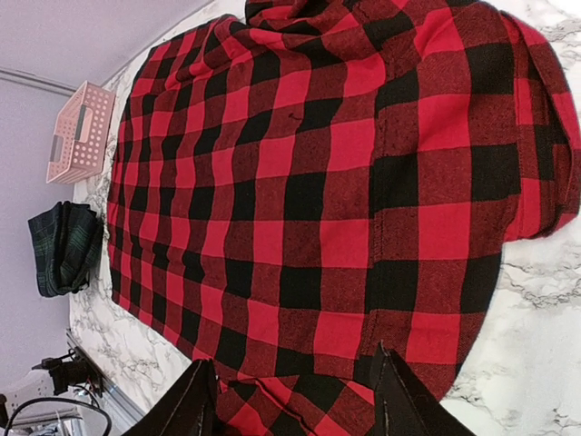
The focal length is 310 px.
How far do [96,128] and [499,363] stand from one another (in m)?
0.764

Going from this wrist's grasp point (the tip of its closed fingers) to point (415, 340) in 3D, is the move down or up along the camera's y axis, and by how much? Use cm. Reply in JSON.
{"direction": "down", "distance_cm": 3.7}

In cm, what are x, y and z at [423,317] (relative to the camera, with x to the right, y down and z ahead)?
(10.0, 7.2, 20.0)

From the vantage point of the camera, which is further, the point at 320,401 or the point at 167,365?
the point at 167,365

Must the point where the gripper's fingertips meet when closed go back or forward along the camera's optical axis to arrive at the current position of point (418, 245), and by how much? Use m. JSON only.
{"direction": "forward", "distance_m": 0.114}

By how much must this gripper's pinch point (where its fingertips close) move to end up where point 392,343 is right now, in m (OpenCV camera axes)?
(0.081, 0.043, 0.117)

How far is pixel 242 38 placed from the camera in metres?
0.311

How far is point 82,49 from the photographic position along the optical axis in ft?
1.863

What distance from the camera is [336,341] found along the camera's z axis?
24.0cm

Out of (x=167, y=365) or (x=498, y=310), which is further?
(x=167, y=365)

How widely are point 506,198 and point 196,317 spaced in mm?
338

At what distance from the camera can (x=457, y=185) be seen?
0.190 meters

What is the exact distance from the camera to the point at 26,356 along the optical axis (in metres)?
0.644

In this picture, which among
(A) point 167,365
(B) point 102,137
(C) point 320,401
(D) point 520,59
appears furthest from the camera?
(B) point 102,137

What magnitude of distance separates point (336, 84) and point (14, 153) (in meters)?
0.904

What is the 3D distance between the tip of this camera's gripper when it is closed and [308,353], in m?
0.174

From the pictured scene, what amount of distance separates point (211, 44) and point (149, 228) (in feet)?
0.904

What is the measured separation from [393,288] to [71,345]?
0.940 m

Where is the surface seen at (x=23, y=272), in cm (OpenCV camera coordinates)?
(-74.2, 16.0, 67.0)

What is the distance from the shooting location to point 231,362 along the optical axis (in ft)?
0.990

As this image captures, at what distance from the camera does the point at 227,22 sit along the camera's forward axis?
1.060 ft

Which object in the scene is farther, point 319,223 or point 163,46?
point 163,46

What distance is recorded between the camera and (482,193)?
179 millimetres

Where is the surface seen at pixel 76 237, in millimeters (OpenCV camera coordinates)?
(-421, 44, 544)

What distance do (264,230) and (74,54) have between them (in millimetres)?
711

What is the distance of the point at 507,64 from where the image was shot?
0.533 ft

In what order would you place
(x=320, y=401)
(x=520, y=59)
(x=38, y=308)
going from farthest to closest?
(x=38, y=308), (x=320, y=401), (x=520, y=59)
